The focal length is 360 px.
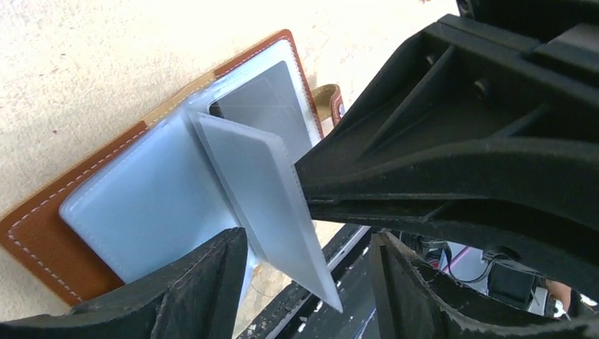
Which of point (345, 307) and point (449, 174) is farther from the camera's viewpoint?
point (345, 307)

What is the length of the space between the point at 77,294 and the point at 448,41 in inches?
5.85

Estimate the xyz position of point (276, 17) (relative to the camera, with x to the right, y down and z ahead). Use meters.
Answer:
(-0.012, -0.082, 0.198)

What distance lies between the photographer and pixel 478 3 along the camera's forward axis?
0.106 meters

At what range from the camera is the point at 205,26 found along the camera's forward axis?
165 mm

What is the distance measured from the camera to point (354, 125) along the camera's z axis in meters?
0.133

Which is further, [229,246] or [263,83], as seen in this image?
[263,83]

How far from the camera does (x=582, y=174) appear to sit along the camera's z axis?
0.062 metres

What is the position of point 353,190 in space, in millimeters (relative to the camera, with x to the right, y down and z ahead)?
(17, 7, 113)

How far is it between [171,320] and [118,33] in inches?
4.29

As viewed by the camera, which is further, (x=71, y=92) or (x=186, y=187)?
(x=186, y=187)

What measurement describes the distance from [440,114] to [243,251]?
89 millimetres

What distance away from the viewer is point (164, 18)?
15.0 centimetres

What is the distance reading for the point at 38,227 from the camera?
11.9cm

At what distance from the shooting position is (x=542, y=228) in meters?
0.088

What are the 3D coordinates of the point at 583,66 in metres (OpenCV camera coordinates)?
(0.058, -0.021, 0.069)

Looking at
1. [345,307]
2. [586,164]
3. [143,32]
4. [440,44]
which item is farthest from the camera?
[345,307]

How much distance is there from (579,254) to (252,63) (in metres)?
0.155

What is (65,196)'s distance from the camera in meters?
0.123

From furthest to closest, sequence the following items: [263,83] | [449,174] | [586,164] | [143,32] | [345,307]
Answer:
[345,307] > [263,83] > [143,32] > [449,174] > [586,164]

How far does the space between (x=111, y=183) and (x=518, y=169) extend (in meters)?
0.124

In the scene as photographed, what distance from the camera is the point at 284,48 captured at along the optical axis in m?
0.201

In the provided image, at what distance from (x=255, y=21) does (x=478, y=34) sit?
120 millimetres
